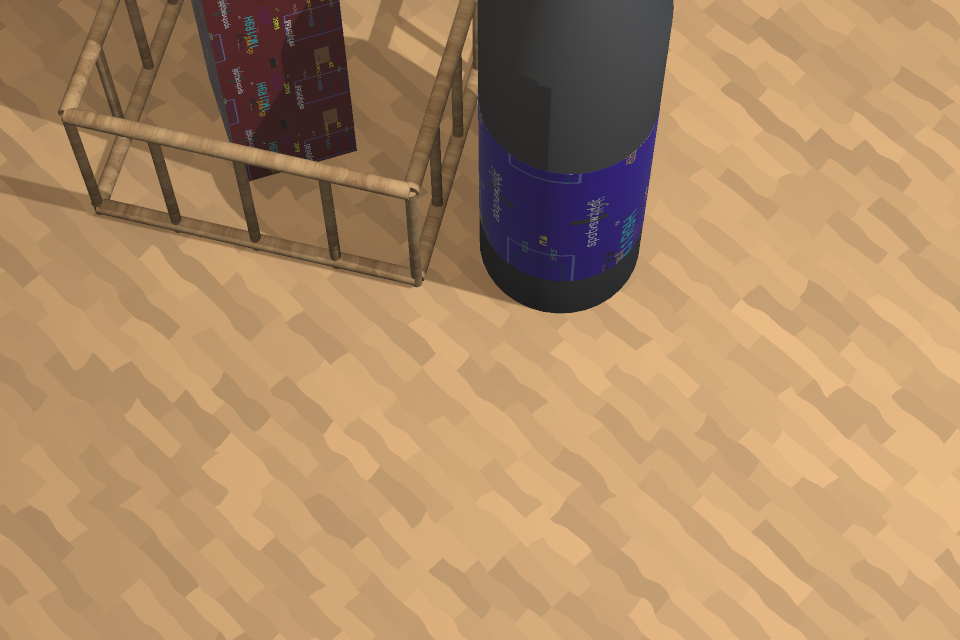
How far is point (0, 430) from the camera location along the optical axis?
3.589 feet

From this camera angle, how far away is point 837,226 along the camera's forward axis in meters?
1.143

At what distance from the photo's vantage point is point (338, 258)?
44.21 inches

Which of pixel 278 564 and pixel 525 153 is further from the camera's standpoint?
pixel 278 564

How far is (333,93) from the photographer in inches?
43.39

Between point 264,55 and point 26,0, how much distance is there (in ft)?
0.746

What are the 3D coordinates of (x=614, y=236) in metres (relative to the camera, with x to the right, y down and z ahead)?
(0.068, -0.042, 1.056)

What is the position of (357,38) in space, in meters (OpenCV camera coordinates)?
(-0.071, -0.162, 1.196)

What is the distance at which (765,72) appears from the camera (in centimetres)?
118.5

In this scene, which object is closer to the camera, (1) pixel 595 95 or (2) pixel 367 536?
(1) pixel 595 95

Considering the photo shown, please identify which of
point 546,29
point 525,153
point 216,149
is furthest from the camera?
point 216,149

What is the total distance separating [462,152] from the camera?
116.4 cm

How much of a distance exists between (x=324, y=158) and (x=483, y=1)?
0.257 metres

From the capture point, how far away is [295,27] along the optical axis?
1.036m

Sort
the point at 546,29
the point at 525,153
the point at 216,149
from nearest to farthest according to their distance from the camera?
the point at 546,29 → the point at 525,153 → the point at 216,149

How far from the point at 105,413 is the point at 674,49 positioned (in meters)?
0.383

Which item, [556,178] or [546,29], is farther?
[556,178]

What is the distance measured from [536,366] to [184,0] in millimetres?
308

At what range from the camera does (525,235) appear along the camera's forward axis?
1.049m

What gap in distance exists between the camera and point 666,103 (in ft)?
3.860

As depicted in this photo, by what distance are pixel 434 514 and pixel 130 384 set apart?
0.585 feet

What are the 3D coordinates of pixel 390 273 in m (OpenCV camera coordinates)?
(-0.048, -0.025, 1.121)

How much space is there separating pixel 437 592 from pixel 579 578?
0.073 m
